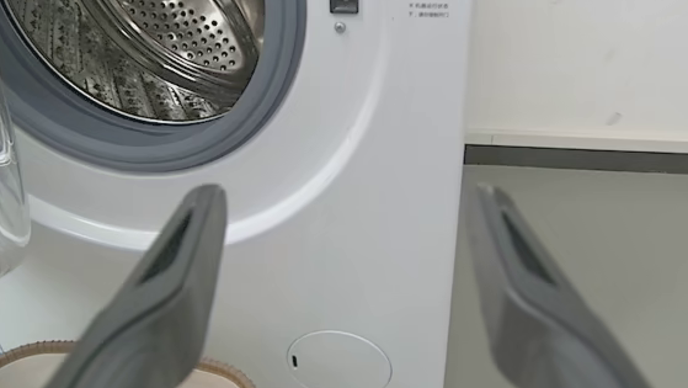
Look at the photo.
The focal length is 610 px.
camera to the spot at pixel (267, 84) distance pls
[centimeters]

50.5 cm

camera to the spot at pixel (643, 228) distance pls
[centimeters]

98.5 cm

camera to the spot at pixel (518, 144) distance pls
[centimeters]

111.8 cm

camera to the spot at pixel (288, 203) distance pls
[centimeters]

55.9 cm

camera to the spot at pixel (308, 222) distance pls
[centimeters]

55.7 cm

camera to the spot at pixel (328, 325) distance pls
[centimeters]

62.8 cm

